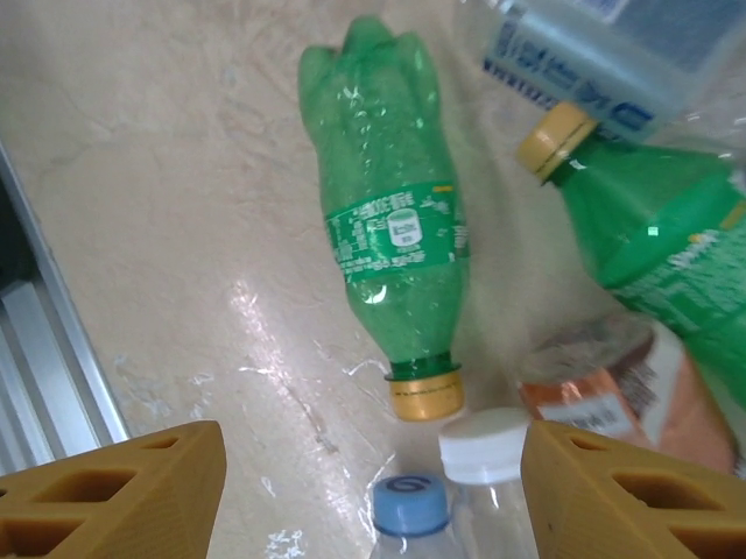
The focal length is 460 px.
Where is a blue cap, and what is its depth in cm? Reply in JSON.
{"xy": [408, 507], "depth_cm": 18.4}
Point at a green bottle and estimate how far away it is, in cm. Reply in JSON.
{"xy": [391, 233], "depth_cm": 16.8}
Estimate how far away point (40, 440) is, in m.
0.258
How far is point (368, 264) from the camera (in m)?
0.171
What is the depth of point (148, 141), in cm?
25.5
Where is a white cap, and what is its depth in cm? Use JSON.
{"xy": [490, 443], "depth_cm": 16.7}
